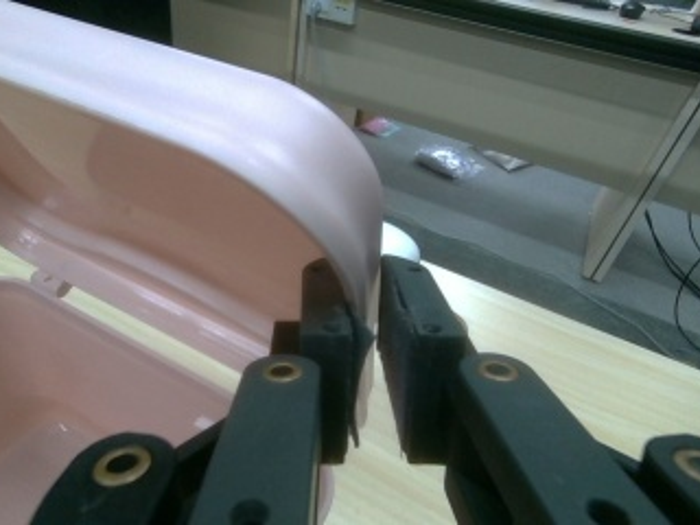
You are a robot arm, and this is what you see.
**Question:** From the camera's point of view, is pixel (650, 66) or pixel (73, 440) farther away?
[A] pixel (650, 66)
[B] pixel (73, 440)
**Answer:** A

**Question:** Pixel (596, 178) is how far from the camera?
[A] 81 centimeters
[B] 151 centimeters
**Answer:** B

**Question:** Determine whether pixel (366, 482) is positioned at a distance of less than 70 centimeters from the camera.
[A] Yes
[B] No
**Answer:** A

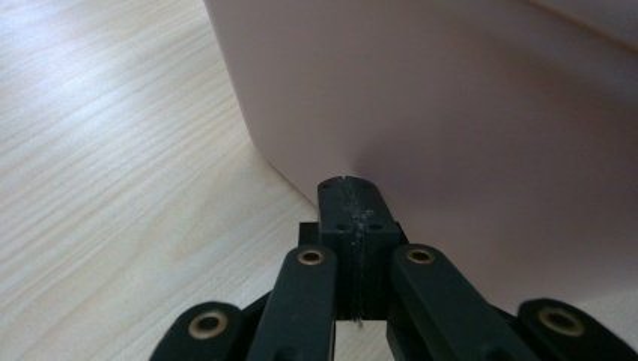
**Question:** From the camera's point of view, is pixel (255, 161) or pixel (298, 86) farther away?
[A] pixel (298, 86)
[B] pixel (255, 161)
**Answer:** B

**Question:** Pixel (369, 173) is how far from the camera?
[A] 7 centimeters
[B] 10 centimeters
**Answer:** B

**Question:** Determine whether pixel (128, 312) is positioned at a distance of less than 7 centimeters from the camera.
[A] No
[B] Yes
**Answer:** A

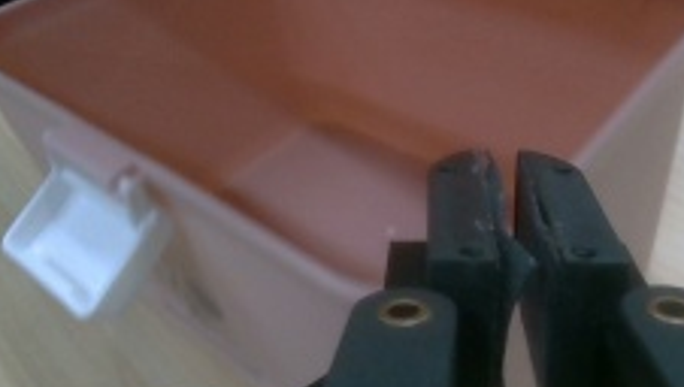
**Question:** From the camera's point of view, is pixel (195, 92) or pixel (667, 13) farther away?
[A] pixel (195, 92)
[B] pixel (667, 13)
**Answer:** A

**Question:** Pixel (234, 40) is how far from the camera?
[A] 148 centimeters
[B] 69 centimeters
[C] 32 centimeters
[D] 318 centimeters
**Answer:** C

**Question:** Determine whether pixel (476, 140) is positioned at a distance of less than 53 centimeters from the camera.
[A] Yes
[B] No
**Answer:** A

